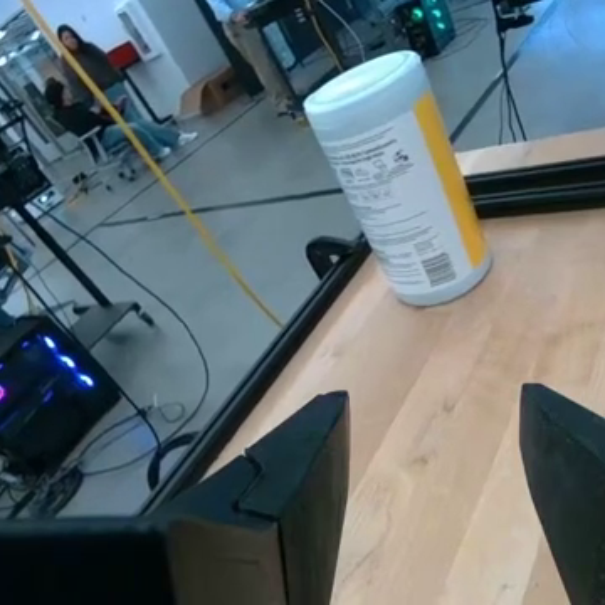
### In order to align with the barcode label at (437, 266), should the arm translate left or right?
Right

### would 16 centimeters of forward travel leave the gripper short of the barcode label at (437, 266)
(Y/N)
Y

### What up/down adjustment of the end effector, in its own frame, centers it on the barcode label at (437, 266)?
Down: 7.9 centimeters

